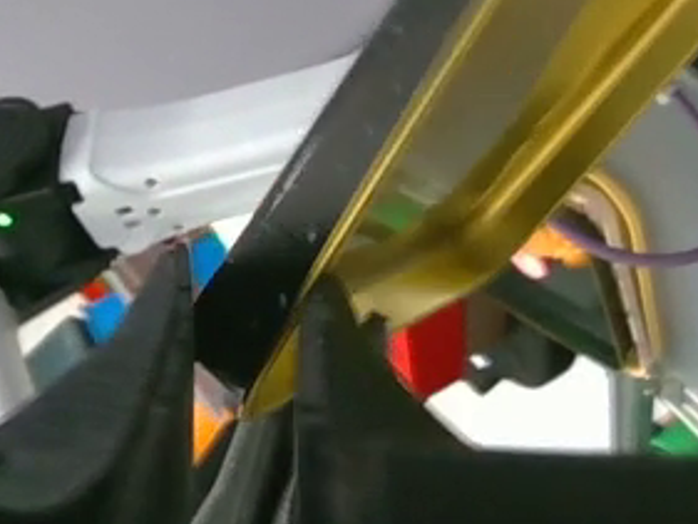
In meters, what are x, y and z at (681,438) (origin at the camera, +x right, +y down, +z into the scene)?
(0.301, 0.157, 0.926)

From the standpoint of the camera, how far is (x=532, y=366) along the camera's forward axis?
3.784 ft

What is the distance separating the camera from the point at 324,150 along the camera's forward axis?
0.418ft

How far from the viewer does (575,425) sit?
118.0 cm

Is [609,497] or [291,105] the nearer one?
[609,497]

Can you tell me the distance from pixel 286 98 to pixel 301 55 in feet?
1.148

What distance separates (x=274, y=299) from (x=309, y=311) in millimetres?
18

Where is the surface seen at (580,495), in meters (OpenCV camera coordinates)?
(0.008, 0.008, 0.034)

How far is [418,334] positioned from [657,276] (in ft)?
1.124

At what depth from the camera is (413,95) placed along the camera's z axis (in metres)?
0.123

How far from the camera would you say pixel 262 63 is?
77.1cm

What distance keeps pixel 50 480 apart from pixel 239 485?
13.7cm

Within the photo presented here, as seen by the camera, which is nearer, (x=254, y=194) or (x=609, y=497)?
(x=609, y=497)

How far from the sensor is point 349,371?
0.316 feet

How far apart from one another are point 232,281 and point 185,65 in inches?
24.52

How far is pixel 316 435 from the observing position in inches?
3.19

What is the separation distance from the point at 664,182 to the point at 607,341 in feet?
0.693

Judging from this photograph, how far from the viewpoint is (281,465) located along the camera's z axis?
198 millimetres

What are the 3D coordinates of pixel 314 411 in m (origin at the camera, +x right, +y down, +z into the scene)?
(-0.003, 0.013, 0.087)

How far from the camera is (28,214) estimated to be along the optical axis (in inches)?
17.98
